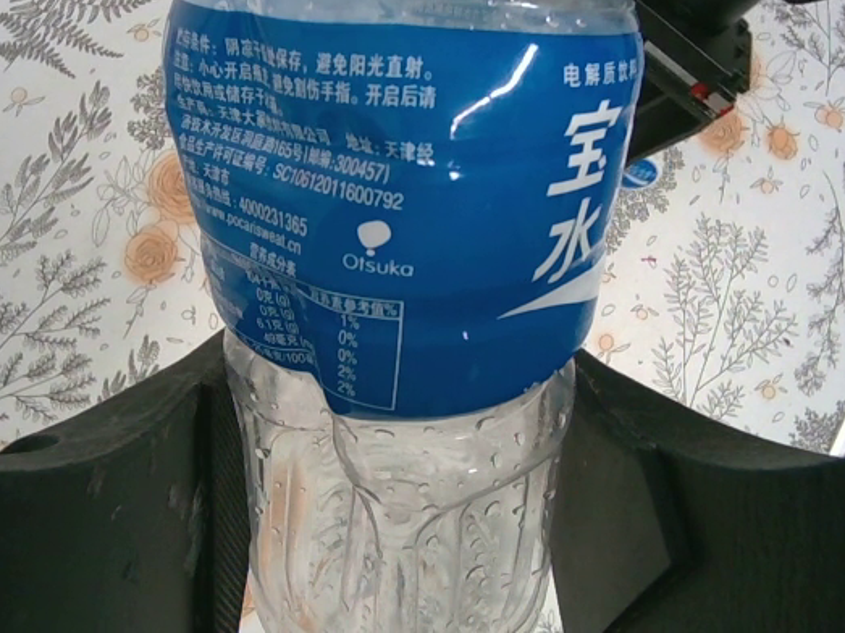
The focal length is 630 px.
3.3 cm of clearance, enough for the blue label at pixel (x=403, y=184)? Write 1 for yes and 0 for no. 0
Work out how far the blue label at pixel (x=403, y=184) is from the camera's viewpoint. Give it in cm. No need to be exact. 6
